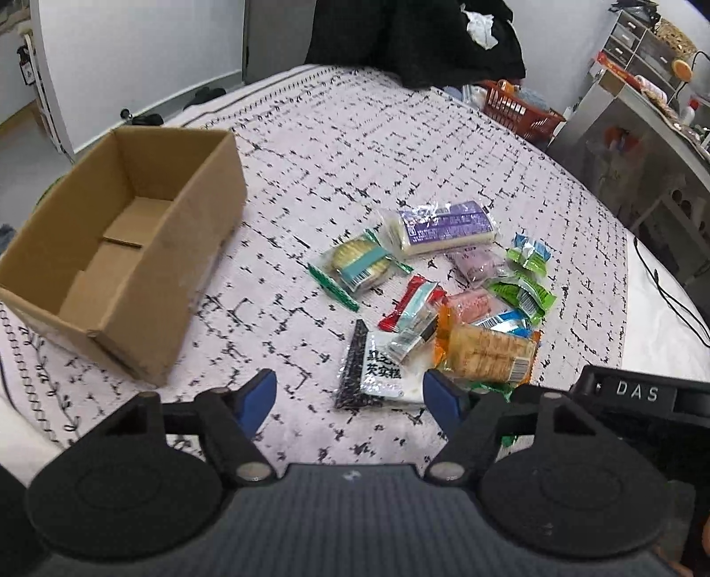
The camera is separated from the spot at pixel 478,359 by 20.8 centimetres.
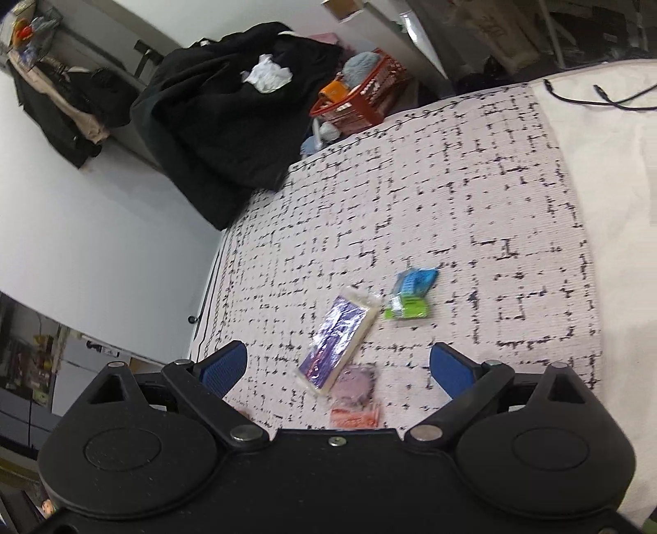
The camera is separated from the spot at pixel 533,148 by 26.4 centimetres.
